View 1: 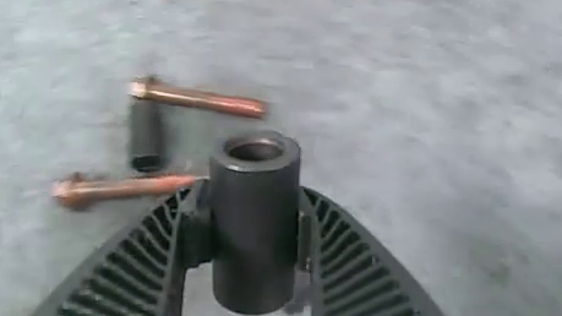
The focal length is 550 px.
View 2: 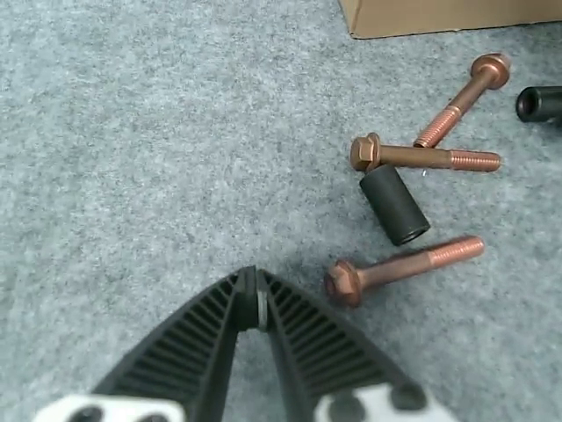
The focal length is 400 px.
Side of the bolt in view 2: right.
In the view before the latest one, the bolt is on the left.
